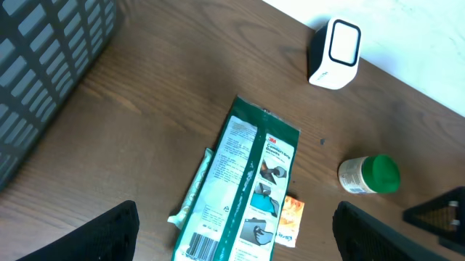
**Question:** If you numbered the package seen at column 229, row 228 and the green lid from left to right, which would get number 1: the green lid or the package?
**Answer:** the package

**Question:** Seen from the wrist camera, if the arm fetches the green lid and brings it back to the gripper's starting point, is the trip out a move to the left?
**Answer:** no

